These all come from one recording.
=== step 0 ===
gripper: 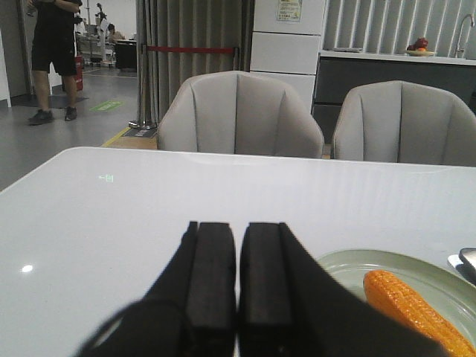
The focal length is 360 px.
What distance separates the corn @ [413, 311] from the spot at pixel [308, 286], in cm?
30.7 cm
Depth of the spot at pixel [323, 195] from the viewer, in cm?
67.5 cm
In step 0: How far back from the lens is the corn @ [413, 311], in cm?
32.8 cm
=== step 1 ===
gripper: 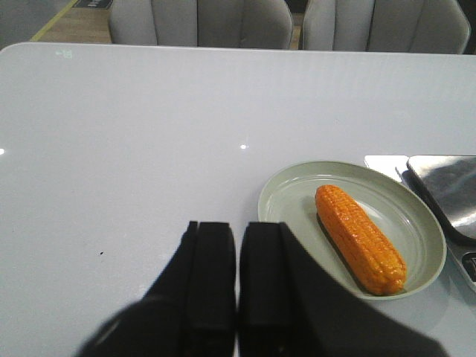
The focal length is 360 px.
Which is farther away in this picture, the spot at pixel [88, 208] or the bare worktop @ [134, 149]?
the bare worktop @ [134, 149]
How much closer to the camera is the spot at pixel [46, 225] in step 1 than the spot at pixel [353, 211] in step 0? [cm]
22.0 cm
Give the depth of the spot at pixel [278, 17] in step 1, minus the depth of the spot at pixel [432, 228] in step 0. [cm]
41.5 cm
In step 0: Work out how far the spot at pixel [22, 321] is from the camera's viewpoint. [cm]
34.9 cm
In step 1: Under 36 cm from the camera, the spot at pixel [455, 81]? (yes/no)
no
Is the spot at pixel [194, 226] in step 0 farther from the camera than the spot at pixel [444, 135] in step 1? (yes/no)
no
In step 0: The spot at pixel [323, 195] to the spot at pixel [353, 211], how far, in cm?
7.1 cm
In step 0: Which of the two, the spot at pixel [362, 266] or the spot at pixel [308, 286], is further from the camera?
the spot at pixel [362, 266]
